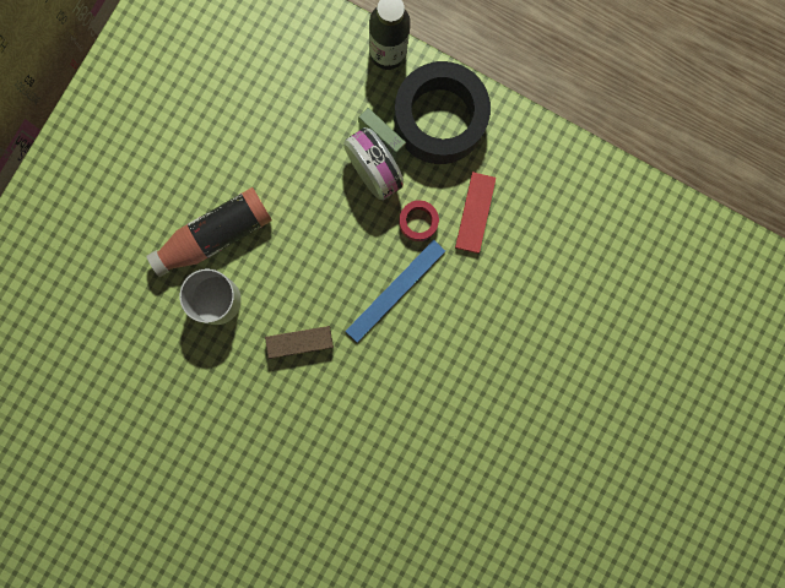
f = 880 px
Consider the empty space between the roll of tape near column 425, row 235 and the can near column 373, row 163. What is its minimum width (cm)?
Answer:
2.1cm
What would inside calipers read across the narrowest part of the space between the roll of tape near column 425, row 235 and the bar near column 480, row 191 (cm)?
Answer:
2.7cm
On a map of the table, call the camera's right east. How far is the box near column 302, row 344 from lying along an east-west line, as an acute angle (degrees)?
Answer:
10°
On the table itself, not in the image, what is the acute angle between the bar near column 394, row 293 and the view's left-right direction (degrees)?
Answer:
46°
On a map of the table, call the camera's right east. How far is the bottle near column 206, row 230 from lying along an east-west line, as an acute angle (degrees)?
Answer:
31°
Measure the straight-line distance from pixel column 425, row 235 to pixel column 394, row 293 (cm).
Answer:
8.0cm
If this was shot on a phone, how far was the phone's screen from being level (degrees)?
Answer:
5°
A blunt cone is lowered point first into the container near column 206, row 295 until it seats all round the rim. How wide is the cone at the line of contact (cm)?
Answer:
5.8cm
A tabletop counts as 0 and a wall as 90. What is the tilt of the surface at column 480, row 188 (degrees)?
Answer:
0°
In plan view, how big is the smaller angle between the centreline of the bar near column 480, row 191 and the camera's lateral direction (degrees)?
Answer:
77°
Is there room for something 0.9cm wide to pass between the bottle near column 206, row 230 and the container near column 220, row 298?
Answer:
yes
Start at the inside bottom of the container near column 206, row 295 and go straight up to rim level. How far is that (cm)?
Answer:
6.2cm
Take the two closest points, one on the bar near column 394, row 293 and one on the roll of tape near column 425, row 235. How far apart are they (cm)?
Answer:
0.5cm
